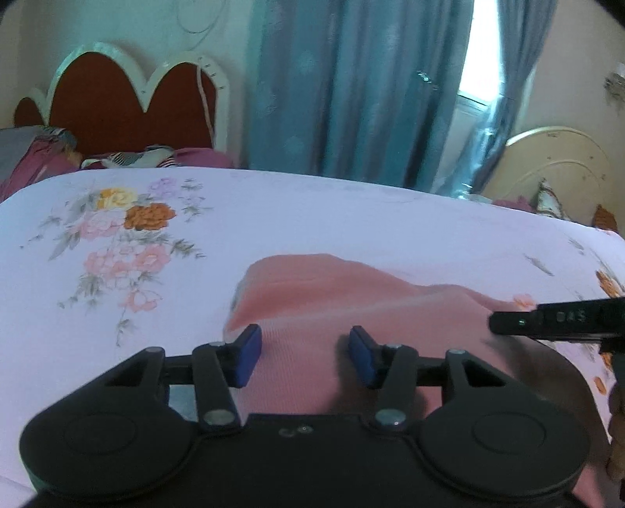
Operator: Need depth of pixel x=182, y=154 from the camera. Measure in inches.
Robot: It's roughly 44.3 inches from the lens.
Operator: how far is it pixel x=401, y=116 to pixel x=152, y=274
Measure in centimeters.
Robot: About 121.8 centimeters apart.
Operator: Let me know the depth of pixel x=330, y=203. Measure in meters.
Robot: That's 0.363 meters.
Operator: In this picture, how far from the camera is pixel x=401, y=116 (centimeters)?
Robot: Around 109.5 centimeters.
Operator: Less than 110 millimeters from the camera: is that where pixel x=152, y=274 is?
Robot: No
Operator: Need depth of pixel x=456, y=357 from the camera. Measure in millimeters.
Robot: I'd say 90 millimeters.
